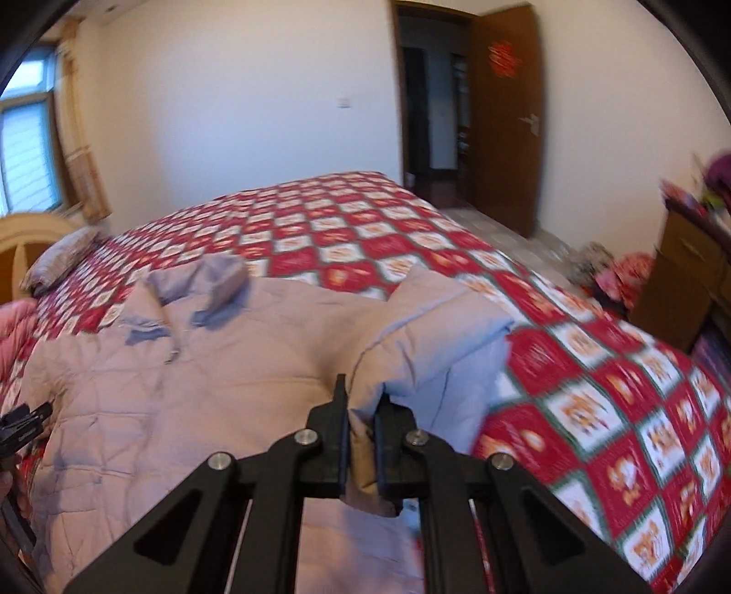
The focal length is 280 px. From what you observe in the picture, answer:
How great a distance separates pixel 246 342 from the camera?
32.5 cm

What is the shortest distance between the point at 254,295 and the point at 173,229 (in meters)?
0.826

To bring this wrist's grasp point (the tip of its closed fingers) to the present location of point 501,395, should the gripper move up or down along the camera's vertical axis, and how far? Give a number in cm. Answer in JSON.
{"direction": "down", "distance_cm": 5.3}

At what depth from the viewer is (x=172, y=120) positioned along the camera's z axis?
54.59 inches

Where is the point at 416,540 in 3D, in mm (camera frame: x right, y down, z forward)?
(46, 175, 159)

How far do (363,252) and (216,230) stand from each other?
1.775ft

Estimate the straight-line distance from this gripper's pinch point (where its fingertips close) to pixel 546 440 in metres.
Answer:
0.221

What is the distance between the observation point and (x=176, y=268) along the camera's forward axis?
0.451m

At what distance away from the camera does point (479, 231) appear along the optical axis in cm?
215.2

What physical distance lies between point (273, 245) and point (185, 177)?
1.804m

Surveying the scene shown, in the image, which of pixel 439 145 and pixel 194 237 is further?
pixel 439 145

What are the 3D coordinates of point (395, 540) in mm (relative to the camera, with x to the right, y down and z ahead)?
(29, 171, 157)

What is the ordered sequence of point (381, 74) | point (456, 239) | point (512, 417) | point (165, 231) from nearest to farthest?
point (512, 417) < point (456, 239) < point (165, 231) < point (381, 74)

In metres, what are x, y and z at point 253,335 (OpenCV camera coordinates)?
(-0.128, 0.029, 0.333)

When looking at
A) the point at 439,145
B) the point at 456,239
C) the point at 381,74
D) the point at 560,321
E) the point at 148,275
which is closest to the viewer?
the point at 560,321

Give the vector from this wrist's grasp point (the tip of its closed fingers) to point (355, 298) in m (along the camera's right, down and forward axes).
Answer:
(-0.003, -0.058, 0.283)

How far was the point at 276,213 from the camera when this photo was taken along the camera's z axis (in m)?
0.846

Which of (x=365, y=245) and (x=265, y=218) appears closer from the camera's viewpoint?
(x=365, y=245)

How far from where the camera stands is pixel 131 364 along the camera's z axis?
0.313m

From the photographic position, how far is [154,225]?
1086mm

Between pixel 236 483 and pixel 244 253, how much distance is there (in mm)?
620

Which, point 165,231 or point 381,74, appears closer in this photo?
point 165,231

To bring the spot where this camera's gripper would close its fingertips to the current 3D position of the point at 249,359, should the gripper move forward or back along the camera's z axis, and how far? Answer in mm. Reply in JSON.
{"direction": "forward", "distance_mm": 175}

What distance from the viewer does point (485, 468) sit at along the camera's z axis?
0.213 ft

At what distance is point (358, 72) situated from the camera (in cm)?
157.6

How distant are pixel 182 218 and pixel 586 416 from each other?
1.419 meters

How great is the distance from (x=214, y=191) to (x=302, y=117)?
0.882 meters
